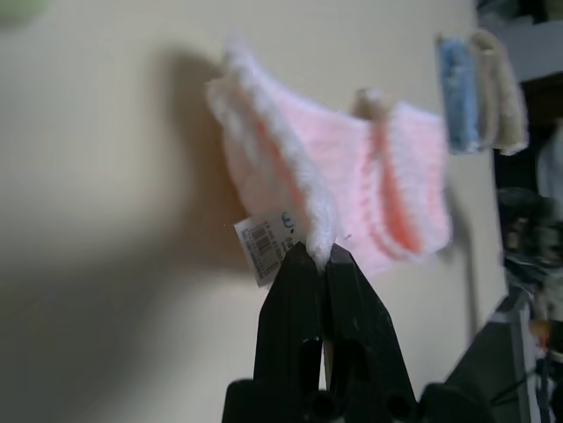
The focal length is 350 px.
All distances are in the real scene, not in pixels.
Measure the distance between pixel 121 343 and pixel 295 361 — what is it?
0.11 meters

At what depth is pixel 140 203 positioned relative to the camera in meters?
0.16

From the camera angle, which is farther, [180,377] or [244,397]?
[180,377]

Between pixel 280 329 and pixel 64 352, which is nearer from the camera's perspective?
pixel 280 329

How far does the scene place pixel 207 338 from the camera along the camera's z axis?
0.18m

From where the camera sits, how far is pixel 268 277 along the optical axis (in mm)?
128

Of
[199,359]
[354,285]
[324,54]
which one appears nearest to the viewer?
[354,285]

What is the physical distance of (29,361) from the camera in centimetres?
12.1

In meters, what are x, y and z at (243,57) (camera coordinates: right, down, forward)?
(-0.016, -0.064, 0.137)

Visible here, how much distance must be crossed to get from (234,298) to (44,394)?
0.311 ft

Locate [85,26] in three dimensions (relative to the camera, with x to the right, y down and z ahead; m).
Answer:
(-0.083, -0.081, 0.145)

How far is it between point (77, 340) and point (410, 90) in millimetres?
472

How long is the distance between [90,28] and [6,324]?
12.1 cm

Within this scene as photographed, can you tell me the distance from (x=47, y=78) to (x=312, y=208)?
11.5 centimetres

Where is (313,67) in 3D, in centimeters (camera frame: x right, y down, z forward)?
(2.6, -12.2, 28.1)

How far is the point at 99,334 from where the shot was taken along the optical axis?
140mm

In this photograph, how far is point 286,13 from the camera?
0.26 m

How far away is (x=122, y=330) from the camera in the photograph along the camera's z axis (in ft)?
0.48

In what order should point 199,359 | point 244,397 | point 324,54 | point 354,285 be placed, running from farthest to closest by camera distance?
point 324,54
point 199,359
point 354,285
point 244,397

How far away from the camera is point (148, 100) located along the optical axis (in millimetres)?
165

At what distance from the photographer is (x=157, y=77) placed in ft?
0.56

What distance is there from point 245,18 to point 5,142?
163 millimetres

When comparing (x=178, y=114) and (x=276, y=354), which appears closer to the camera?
(x=276, y=354)
